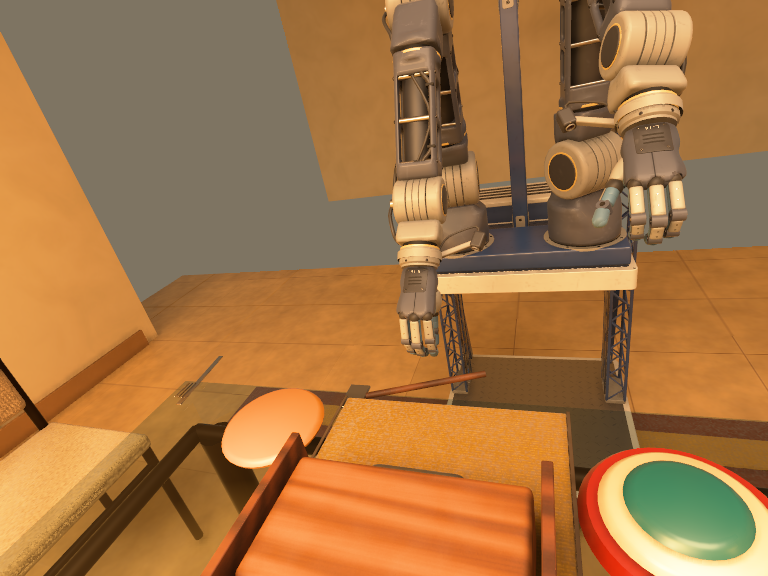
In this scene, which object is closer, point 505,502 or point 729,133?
point 505,502

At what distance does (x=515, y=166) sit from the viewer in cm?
100.3

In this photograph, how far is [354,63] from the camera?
15.179 feet

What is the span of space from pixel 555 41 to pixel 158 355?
4327 millimetres

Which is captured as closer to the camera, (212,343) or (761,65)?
(212,343)

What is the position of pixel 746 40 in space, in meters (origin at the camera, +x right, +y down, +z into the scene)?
(3.079, -2.102, 3.573)

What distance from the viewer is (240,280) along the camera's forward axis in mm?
3606

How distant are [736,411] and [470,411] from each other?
1.40 metres

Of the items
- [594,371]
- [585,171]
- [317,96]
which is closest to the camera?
[585,171]

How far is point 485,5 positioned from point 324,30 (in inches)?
67.16

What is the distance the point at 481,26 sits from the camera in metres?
4.10

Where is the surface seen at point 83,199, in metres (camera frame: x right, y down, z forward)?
(-1.789, -0.527, 2.504)

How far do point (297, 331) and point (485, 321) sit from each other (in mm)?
1143

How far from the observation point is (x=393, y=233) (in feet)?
2.10

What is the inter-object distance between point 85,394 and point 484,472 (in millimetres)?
2689

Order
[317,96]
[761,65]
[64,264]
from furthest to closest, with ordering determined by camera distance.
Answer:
[317,96], [761,65], [64,264]

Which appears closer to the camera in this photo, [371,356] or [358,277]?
[371,356]

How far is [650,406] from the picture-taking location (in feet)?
5.18

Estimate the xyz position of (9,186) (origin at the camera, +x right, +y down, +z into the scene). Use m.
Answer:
(-1.923, -0.521, 2.159)

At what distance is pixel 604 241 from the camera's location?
845mm

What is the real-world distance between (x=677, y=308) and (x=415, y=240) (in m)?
2.03

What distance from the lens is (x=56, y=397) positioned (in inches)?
91.30

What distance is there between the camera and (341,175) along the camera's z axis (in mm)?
5313
